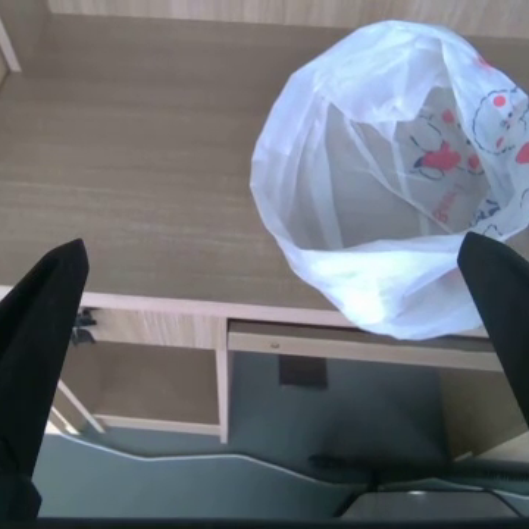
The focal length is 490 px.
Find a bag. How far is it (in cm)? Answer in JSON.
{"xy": [396, 169], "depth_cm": 54.3}
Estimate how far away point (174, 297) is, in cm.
45.0
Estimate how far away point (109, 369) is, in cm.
102.8
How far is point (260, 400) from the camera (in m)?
1.128
